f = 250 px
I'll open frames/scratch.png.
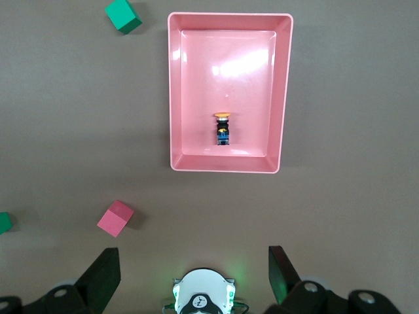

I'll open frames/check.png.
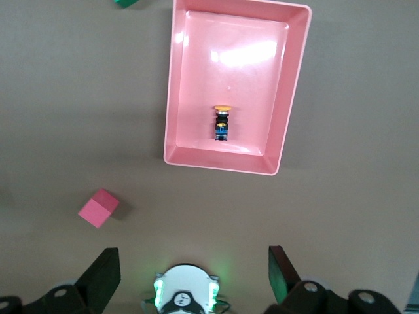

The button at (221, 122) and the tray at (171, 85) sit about 13.3 centimetres from each other.
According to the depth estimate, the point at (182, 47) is 54.7 centimetres from the camera.
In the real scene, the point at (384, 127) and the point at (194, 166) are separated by 46.0 centimetres, point to point.
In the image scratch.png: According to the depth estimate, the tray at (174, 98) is 57.1 centimetres from the camera.
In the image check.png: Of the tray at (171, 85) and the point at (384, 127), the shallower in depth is the tray at (171, 85).
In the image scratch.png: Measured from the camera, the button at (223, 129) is 59.7 centimetres away.
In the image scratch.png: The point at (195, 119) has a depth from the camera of 63.3 centimetres.
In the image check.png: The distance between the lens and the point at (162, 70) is 56.2 centimetres.
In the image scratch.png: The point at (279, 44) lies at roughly 54.5 centimetres from the camera.
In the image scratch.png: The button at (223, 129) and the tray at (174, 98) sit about 13.1 centimetres from each other.
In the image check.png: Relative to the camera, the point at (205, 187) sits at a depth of 65.2 centimetres.
